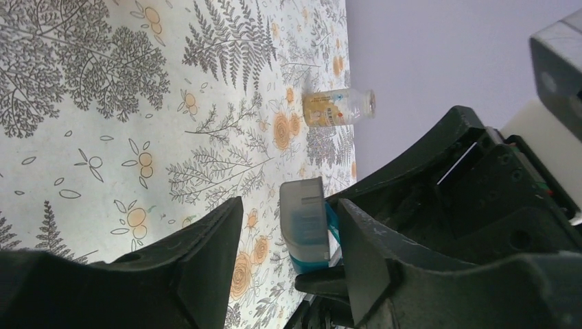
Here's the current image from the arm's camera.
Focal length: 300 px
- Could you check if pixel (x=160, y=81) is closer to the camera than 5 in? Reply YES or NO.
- NO
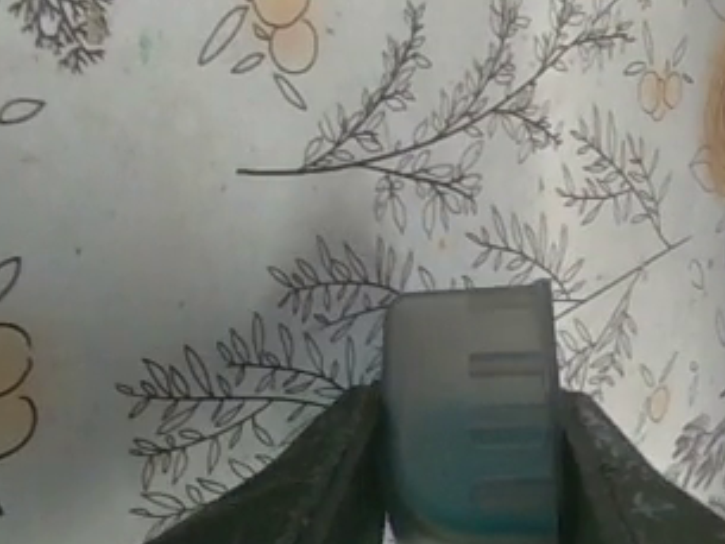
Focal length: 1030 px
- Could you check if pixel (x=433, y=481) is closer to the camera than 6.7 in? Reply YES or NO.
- YES
